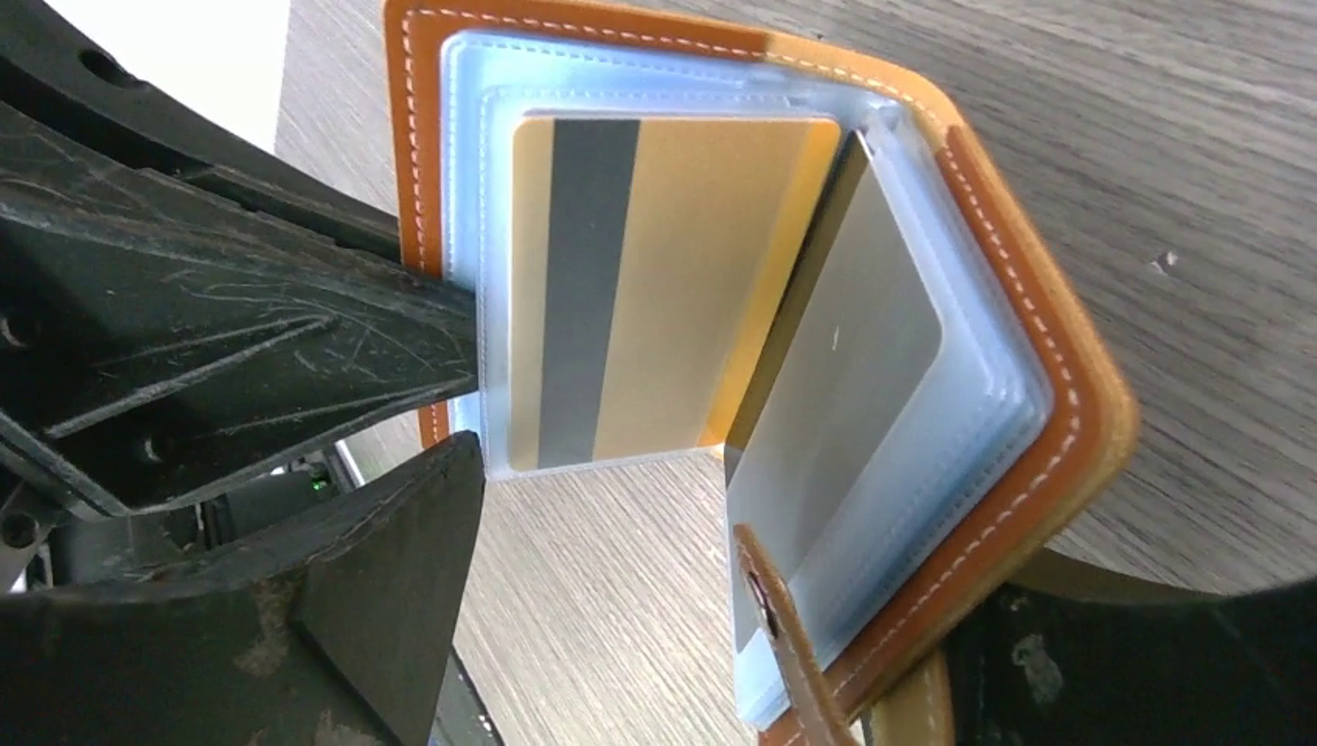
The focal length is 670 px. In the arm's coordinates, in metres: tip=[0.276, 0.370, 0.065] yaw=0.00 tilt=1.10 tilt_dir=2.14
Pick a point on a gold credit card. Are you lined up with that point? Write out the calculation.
Gold credit card: pixel (684, 296)
Going straight down, the gripper lands at: (648, 451)
Offset right in the image ≈ 0.024 m
Offset up in the image ≈ 0.032 m
Image right, in the arm's axes = (cos(yaw), sin(yaw)) = (cos(0.00), sin(0.00)) = (1.000, 0.000)
Image up, in the arm's axes = (-sin(yaw), cos(yaw)) = (0.000, 1.000)
Move = offset right * image right + offset up * image up = 0.024 * (1.000, 0.000) + 0.032 * (0.000, 1.000) = (0.024, 0.032) m
Goal = tip + move = (0.276, 0.370) + (0.024, 0.032) = (0.300, 0.402) m
Distance to move = sqrt(0.024^2 + 0.032^2) = 0.040 m
Lined up (within 0.02 m)? 0.040 >= 0.02, so no
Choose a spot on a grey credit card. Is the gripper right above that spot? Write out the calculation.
Grey credit card: pixel (847, 389)
Going straight down, the gripper lands at: (648, 451)
Offset right in the image ≈ 0.058 m
Offset up in the image ≈ 0.017 m
Image right, in the arm's axes = (cos(yaw), sin(yaw)) = (cos(0.00), sin(0.00)) = (1.000, 0.000)
Image up, in the arm's axes = (-sin(yaw), cos(yaw)) = (0.000, 1.000)
Move = offset right * image right + offset up * image up = 0.058 * (1.000, 0.000) + 0.017 * (0.000, 1.000) = (0.058, 0.017) m
Goal = tip + move = (0.276, 0.370) + (0.058, 0.017) = (0.334, 0.387) m
Distance to move = sqrt(0.058^2 + 0.017^2) = 0.060 m
Lined up (within 0.02 m)? 0.060 >= 0.02, so no
